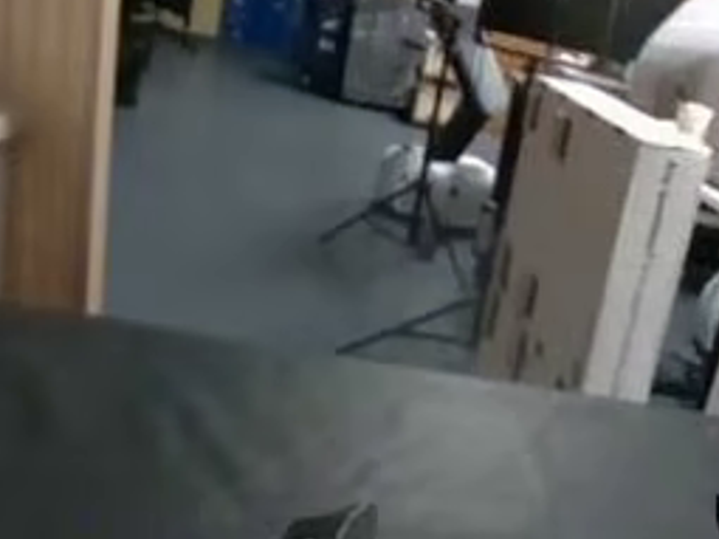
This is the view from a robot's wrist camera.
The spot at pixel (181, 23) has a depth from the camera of 740 cm.
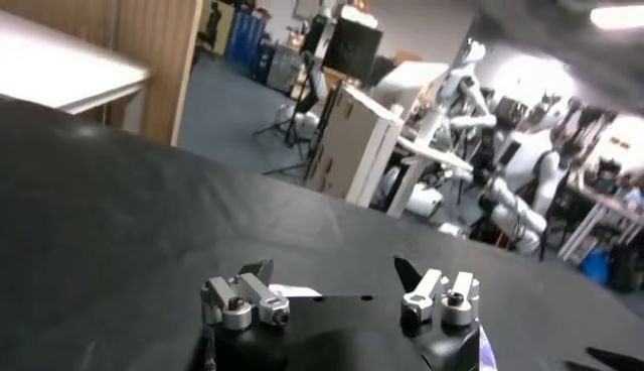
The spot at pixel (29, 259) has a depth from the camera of 27 cm.
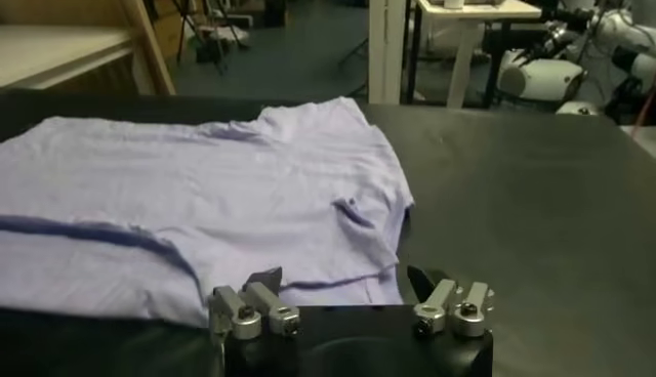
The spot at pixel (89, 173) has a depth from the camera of 41 cm.
